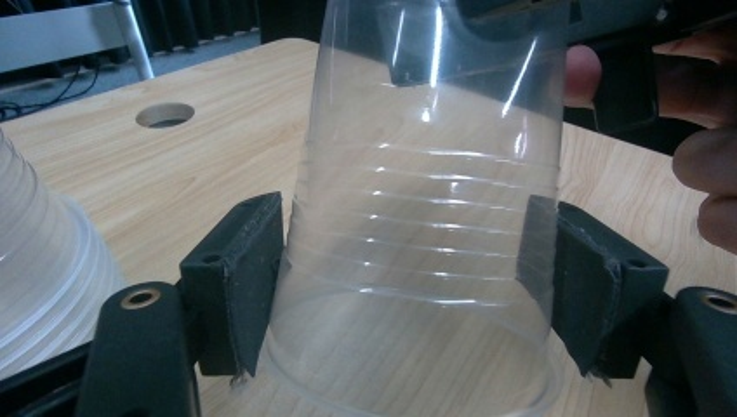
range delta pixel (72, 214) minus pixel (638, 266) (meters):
0.034
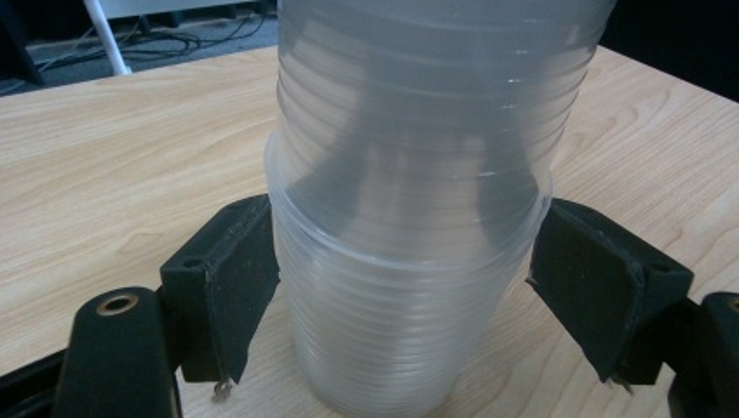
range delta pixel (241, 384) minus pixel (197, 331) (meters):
0.080
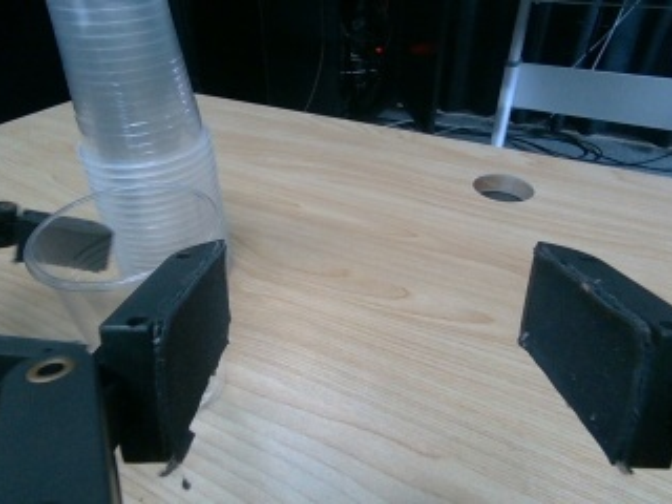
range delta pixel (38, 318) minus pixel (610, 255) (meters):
-0.047
